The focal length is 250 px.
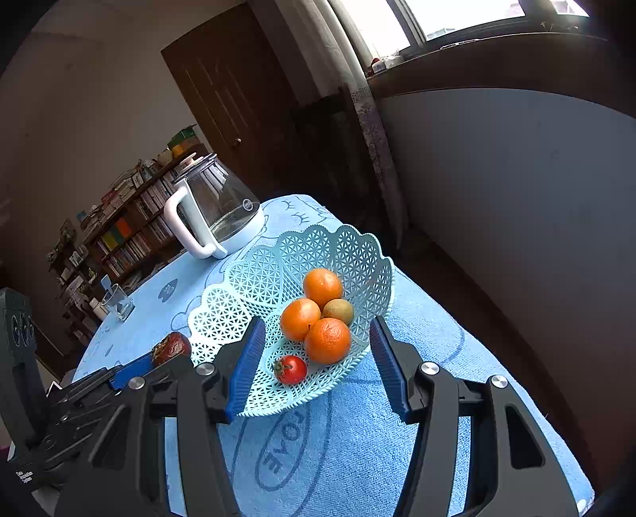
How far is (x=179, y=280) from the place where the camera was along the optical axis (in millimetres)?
474

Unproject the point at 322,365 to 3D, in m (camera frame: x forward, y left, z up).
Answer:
(0.199, -0.006, -0.091)

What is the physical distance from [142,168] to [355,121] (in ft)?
5.564

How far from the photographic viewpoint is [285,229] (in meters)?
0.430

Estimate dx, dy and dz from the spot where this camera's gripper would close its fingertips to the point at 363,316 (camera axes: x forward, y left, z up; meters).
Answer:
(0.080, -0.041, -0.013)

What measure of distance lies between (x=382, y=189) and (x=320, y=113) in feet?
1.700

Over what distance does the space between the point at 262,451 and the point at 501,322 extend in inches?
36.23

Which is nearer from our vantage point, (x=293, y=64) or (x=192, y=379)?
(x=192, y=379)

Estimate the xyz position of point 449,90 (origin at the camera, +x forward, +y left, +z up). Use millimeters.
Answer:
(460, -360, 456)

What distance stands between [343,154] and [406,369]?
4.000 feet

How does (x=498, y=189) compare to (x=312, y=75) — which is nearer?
(x=498, y=189)

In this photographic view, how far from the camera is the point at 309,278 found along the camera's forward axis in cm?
24.1

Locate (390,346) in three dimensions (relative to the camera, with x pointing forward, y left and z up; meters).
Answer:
(0.091, -0.030, -0.035)

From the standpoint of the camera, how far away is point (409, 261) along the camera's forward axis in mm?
1193

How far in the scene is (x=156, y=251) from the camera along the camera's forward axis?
1892 millimetres

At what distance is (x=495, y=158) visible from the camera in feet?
1.461

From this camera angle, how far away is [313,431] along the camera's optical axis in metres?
0.150

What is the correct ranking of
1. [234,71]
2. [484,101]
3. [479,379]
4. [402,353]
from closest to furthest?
[402,353]
[479,379]
[484,101]
[234,71]

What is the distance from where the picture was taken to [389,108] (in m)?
0.839

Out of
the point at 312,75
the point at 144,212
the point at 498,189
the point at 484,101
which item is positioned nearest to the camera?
the point at 484,101

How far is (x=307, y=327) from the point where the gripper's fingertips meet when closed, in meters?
0.080

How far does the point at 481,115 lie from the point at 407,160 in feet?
1.805

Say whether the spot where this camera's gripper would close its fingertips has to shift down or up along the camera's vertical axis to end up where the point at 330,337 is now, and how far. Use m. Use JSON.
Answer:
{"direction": "down", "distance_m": 0.022}

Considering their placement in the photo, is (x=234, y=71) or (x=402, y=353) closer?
(x=402, y=353)

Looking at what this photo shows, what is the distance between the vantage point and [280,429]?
162 millimetres

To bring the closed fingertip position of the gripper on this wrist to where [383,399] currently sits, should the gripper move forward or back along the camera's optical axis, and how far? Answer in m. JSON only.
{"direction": "forward", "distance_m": 0.019}

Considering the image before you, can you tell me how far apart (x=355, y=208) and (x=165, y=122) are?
169.4 centimetres
